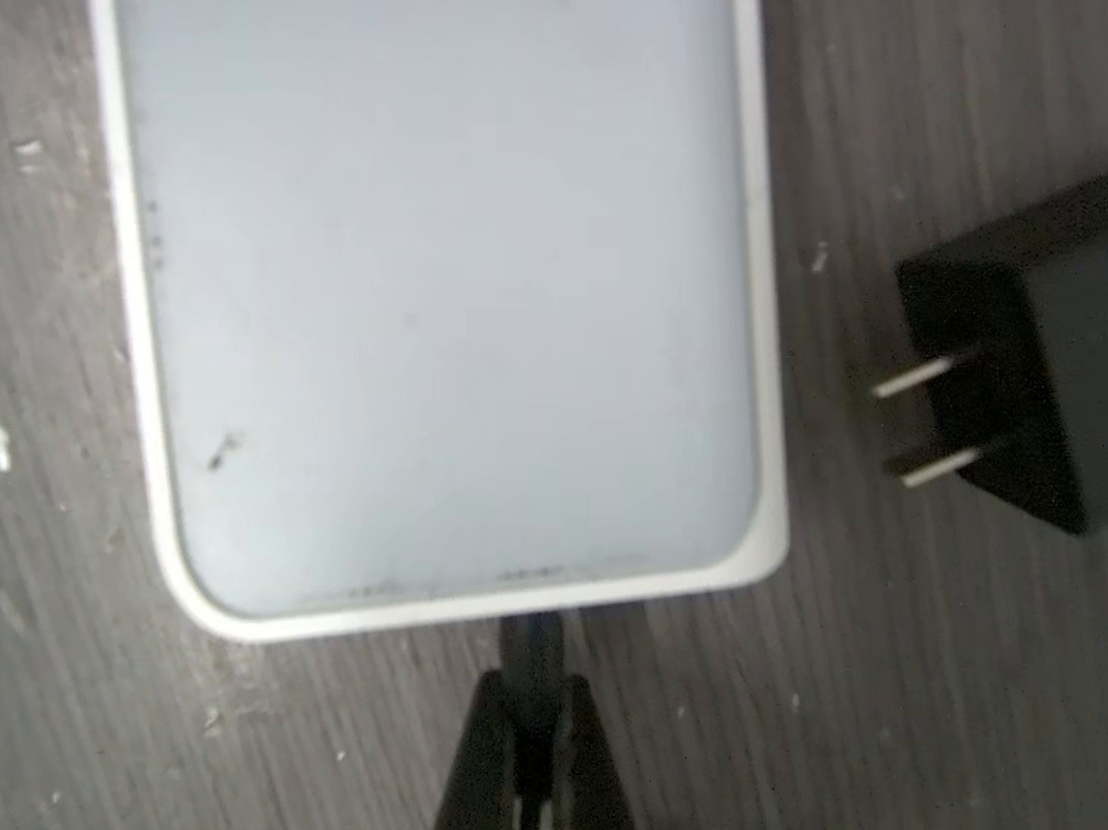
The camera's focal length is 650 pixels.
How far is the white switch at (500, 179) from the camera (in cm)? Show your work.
Physical size ≈ 8.1 cm
Endpoints: (114, 201), (767, 164)
Size in pixels = √((767 - 114)² + (201 - 164)²) = 654 px
Depth = focal length × physical size / size in pixels = 650 × 8.1 / 654 = 8.1 cm
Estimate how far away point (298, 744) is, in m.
0.105
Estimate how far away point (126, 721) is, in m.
0.102
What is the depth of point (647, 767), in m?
0.109
